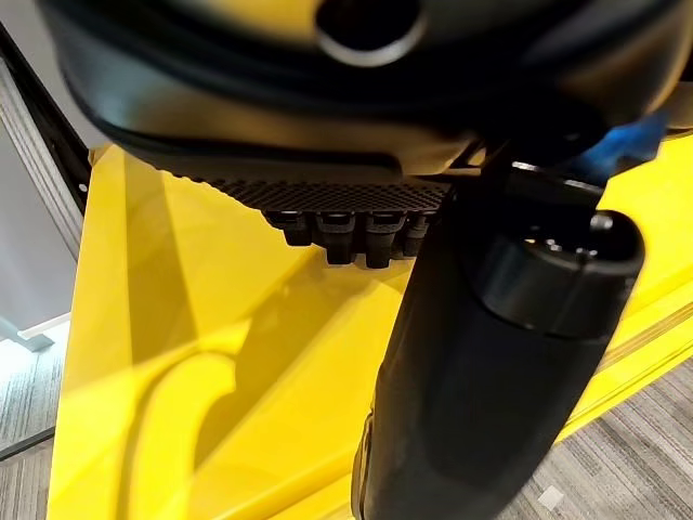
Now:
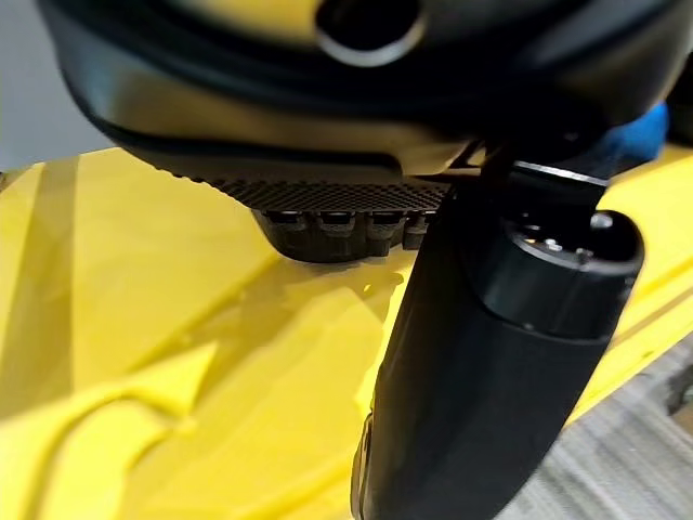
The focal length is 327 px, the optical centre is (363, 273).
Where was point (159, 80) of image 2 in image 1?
on the gripper
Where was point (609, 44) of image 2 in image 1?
on the gripper
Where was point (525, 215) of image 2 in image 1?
on the gripper
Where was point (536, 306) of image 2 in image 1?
on the gripper
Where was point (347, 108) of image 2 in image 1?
on the gripper
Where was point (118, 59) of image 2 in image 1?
on the gripper
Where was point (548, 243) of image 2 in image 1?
on the gripper
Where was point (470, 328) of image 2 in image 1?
on the gripper
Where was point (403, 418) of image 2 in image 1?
on the gripper
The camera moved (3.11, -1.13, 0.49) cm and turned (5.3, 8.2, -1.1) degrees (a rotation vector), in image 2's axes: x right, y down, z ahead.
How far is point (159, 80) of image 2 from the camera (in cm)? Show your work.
Match in image 1: it moves with the camera, so can't triangulate
Estimated depth ≈ 4.8 cm
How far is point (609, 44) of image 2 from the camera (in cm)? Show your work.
Match in image 1: it moves with the camera, so can't triangulate
Estimated depth ≈ 4.4 cm
